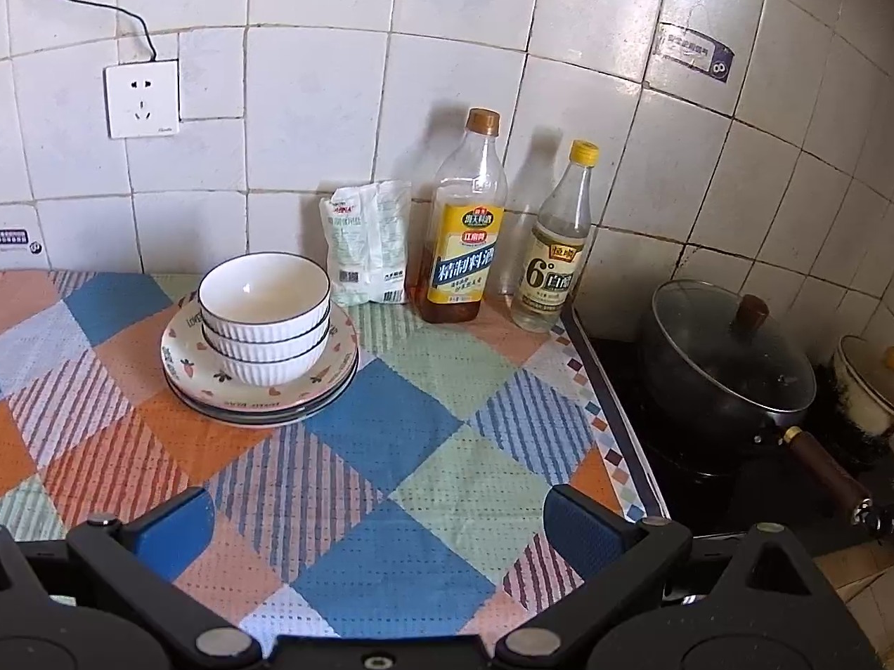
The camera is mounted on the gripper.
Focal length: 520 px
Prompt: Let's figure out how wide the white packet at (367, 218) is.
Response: roughly 0.094 m

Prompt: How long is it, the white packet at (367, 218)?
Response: roughly 0.139 m

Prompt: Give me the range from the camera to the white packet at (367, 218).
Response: roughly 0.591 m

